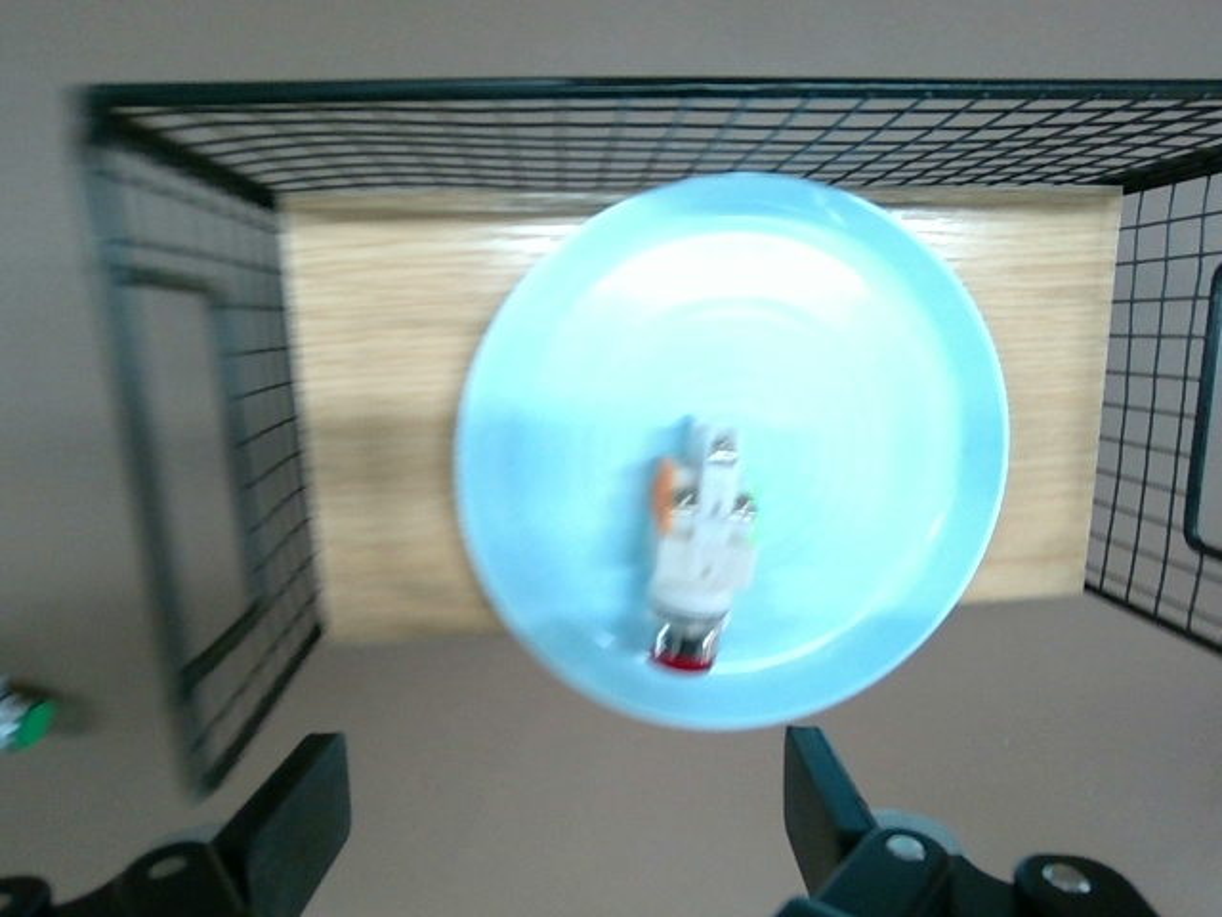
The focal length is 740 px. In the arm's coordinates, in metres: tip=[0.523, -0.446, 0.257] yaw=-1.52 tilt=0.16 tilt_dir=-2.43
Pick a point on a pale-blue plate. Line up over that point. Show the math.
Pale-blue plate: pixel (766, 304)
Spot straight below the gripper: (560, 597)
Error right in the picture ≈ 0.070 m
Error up in the picture ≈ 0.096 m
Picture right, in the arm's axes = (cos(yaw), sin(yaw)) = (cos(-1.52), sin(-1.52)) = (0.051, -0.999)
Picture up, in the arm's axes = (-sin(yaw), cos(yaw)) = (0.999, 0.051)
Move = error right × picture right + error up × picture up = 0.070 × (0.051, -0.999) + 0.096 × (0.999, 0.051) = (0.099, -0.065) m
Goal = tip + move = (0.523, -0.446) + (0.099, -0.065) = (0.622, -0.511) m
Distance to move = √(0.099² + (-0.065)²) = 0.118 m
Already lined up (within 0.02 m)? 0.118 ≥ 0.02, so no
